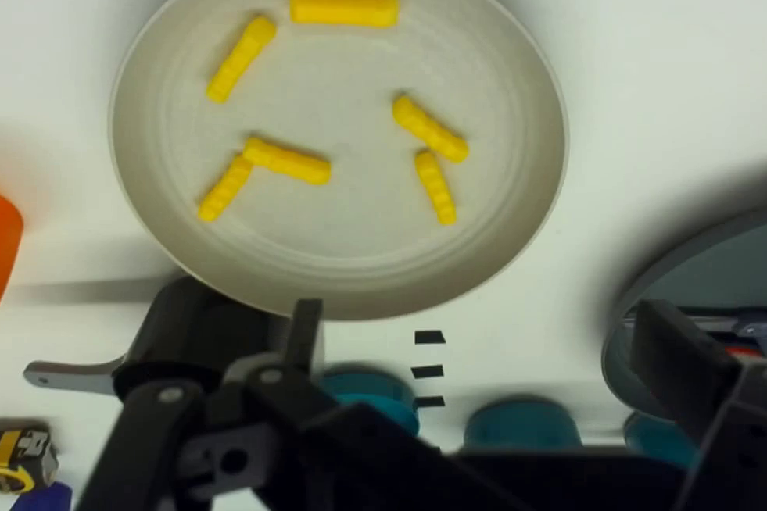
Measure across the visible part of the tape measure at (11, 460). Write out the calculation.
Actual span: about 6.4 cm
Endpoints: (8, 429), (16, 494)
Apparent span = sqrt((16 - 8)^2 + (494 - 429)^2) = 65 px
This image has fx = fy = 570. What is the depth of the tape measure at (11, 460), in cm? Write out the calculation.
Distance = focal length * actual span / apparent span = 570 * 6.4 / 65 = 56.1 cm
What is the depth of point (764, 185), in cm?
36.0
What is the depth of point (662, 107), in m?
0.323
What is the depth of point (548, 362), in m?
0.495
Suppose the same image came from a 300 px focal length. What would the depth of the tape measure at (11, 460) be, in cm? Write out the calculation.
Distance = focal length * actual span / apparent span = 300 * 6.4 / 65 = 29.5 cm
